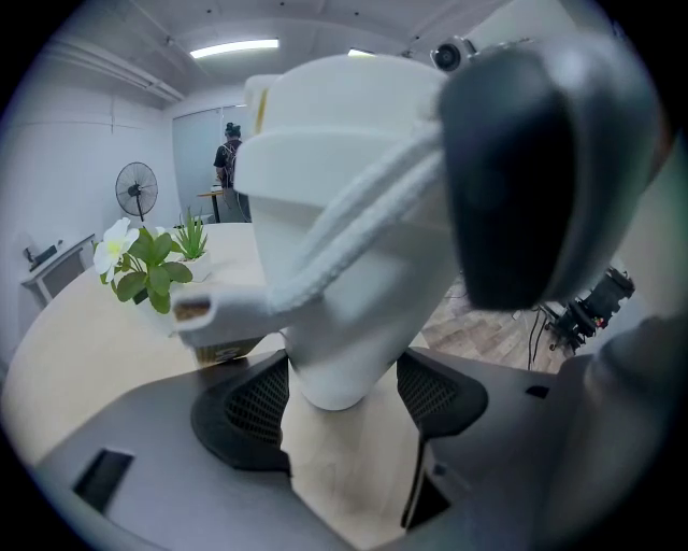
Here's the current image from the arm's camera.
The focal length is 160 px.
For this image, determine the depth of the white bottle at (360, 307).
4.2 centimetres

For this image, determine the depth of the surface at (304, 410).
11.8 centimetres

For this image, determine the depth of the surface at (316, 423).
11.0 centimetres

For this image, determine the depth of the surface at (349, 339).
5.0 centimetres

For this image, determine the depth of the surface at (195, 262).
21.7 centimetres

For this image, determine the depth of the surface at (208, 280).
24.8 centimetres

